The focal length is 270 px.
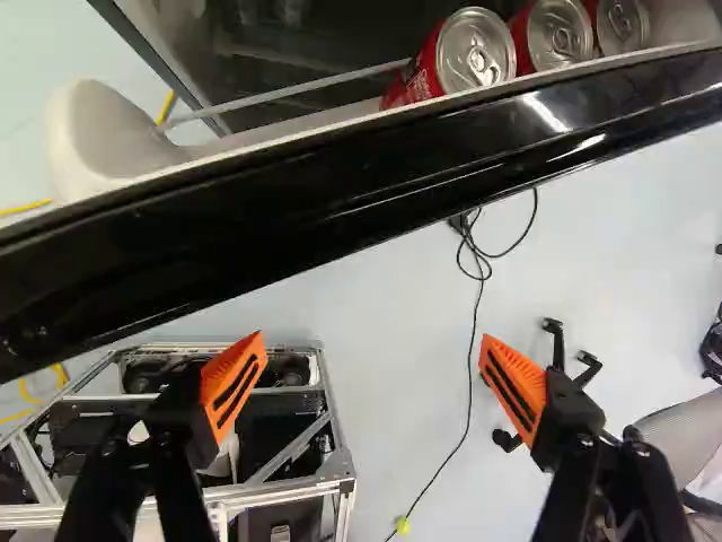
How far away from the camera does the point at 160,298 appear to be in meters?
0.098

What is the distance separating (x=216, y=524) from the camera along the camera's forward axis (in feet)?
1.161

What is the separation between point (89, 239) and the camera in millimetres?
94

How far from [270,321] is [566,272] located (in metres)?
1.258

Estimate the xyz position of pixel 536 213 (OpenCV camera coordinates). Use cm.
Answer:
(66.2, -27.5, 108.3)

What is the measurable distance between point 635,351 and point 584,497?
1986 millimetres

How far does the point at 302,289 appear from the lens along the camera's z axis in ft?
2.904

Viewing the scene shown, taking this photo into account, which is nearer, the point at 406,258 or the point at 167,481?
the point at 167,481

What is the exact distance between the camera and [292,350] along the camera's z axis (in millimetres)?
841

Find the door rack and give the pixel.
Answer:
[283,119]

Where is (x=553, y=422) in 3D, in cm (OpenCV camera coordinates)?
(7.5, 5.8, 11.0)

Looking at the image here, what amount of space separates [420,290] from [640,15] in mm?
861

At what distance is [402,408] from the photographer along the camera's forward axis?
1118 millimetres

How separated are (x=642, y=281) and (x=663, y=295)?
222mm

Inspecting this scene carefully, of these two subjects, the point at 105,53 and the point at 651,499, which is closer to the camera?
the point at 651,499

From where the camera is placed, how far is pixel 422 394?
1.131 m

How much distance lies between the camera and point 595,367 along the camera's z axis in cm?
122.6

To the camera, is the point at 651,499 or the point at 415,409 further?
the point at 415,409
